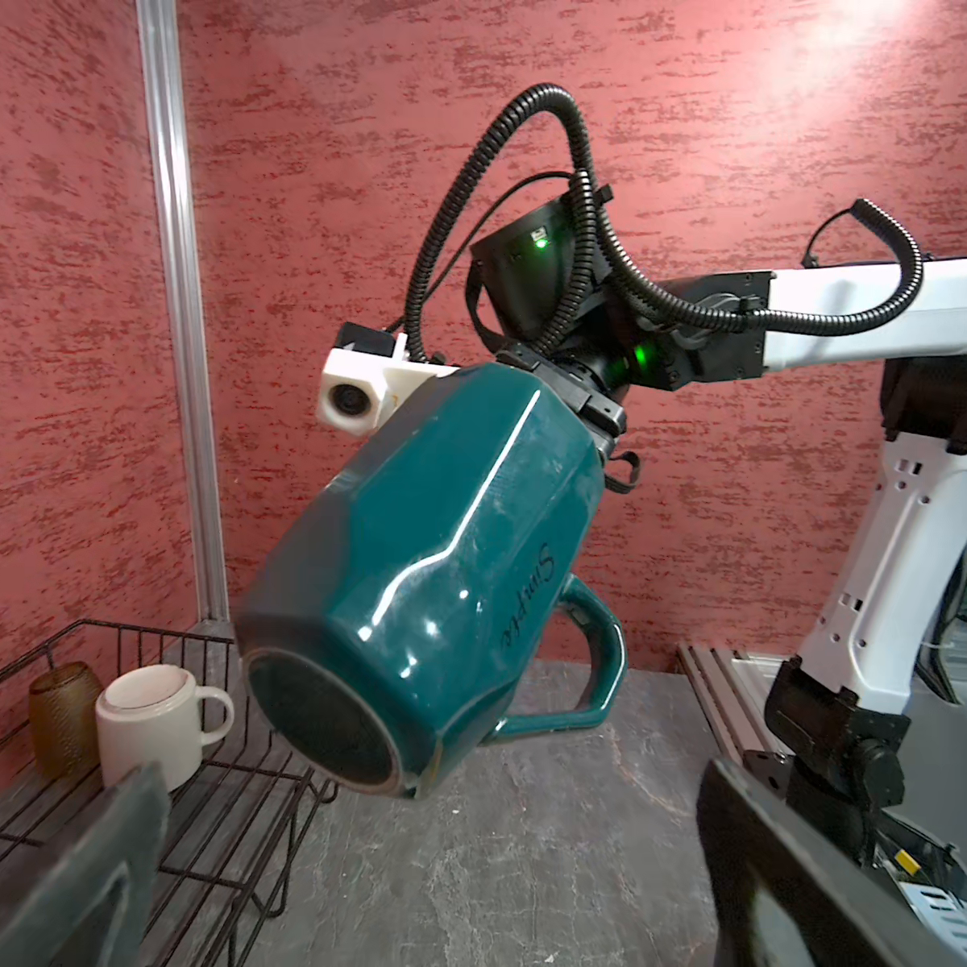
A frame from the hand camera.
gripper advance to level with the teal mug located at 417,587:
4.0 cm.
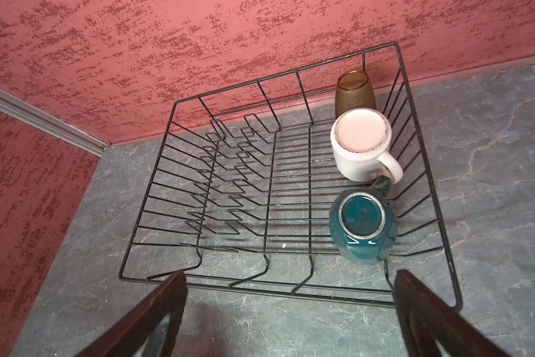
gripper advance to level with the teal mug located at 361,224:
10.8 cm.
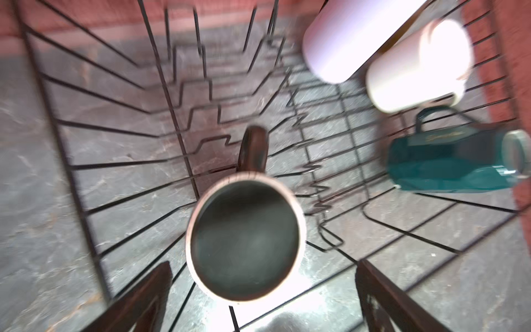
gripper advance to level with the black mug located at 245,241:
2.9 cm.
